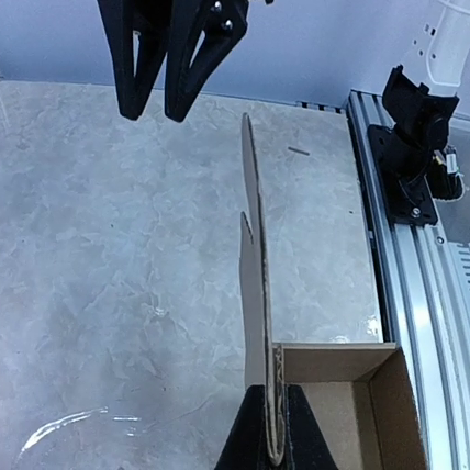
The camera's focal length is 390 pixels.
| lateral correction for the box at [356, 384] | right |
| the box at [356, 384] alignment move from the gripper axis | 7.0 cm right; 16.7 cm down |
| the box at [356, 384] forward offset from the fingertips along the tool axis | 13.1 cm |
